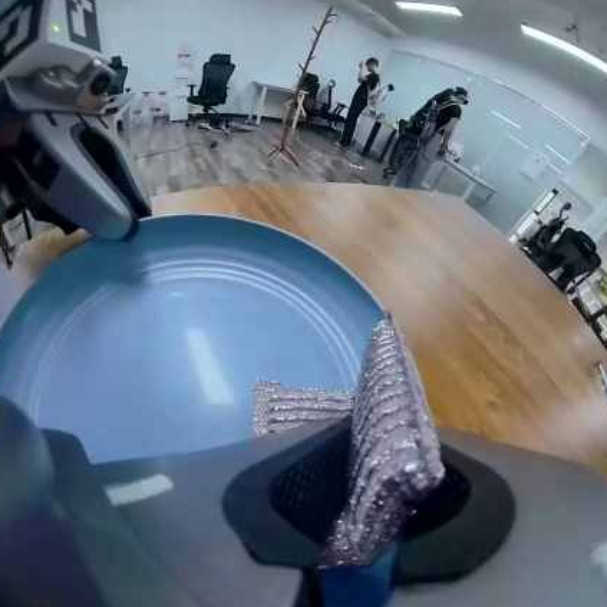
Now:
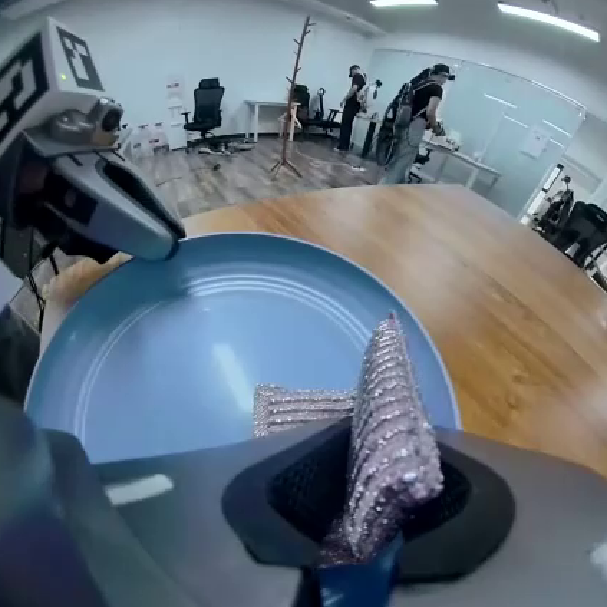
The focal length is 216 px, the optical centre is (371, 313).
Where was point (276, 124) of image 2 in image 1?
[281, 109]
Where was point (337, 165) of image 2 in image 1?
[336, 160]
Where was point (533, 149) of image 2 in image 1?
[531, 171]
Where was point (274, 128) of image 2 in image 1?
[279, 113]
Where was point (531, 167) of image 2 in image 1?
[527, 188]
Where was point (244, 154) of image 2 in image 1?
[244, 135]
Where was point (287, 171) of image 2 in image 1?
[285, 158]
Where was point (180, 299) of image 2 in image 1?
[140, 283]
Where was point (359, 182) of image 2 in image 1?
[355, 180]
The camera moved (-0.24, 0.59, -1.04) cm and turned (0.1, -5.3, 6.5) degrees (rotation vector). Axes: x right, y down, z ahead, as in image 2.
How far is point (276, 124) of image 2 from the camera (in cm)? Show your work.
In image 1: (281, 109)
Lens distortion: too large to triangulate
Depth ≈ 330.1 cm
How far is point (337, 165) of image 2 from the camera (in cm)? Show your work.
In image 1: (336, 160)
Lens distortion: too large to triangulate
Depth ≈ 292.0 cm
